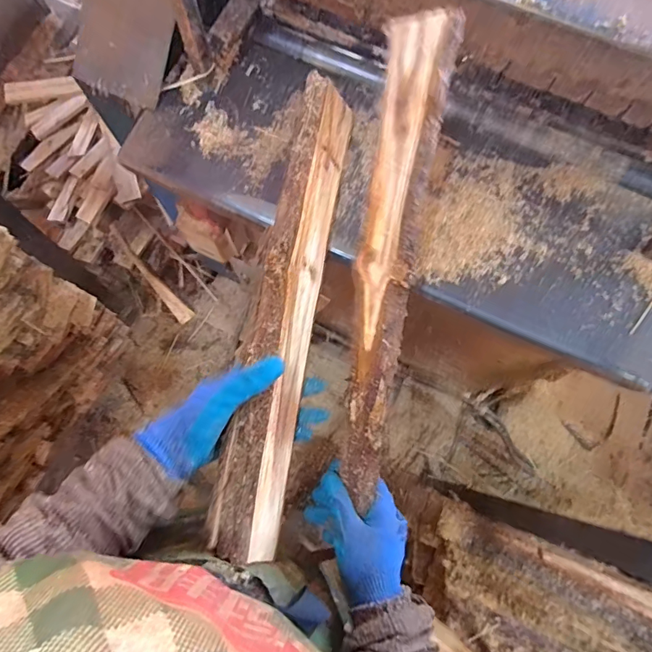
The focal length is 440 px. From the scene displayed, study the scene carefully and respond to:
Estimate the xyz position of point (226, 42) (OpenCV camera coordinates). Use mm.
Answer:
(-131, -375, 587)

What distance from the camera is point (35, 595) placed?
0.241 metres

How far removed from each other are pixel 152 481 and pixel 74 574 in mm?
147

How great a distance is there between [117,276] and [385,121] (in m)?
1.188

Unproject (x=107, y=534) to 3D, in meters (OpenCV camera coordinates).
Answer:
(-0.188, 0.179, 0.381)

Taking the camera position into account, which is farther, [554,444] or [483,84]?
[554,444]

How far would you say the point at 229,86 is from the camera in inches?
22.74

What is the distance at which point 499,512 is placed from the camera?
29.50 inches

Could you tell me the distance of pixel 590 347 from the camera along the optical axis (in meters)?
0.505

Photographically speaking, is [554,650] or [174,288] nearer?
[554,650]

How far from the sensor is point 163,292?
130.3 centimetres

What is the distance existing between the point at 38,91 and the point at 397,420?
150.0 centimetres

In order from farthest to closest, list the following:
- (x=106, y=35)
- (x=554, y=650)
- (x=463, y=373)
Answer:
(x=463, y=373), (x=554, y=650), (x=106, y=35)

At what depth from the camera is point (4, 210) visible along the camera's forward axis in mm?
678

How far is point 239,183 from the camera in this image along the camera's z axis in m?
0.547

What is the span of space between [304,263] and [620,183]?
0.413 m

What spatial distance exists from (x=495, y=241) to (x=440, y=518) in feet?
1.582

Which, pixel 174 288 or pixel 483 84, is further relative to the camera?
pixel 174 288

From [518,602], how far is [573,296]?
0.513m

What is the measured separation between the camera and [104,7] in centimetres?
54.7

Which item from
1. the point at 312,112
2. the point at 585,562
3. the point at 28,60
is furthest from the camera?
the point at 28,60

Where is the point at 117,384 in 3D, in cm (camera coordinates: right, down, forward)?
(-65.1, 18.2, 138.6)

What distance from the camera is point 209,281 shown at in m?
1.336
